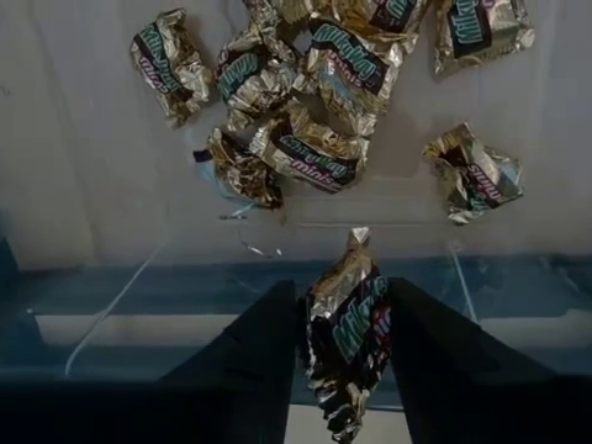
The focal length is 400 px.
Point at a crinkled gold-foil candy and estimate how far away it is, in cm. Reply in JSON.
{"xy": [165, 56], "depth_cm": 16.7}
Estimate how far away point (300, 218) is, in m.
0.20
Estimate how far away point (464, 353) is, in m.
0.07
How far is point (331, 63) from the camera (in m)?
0.15
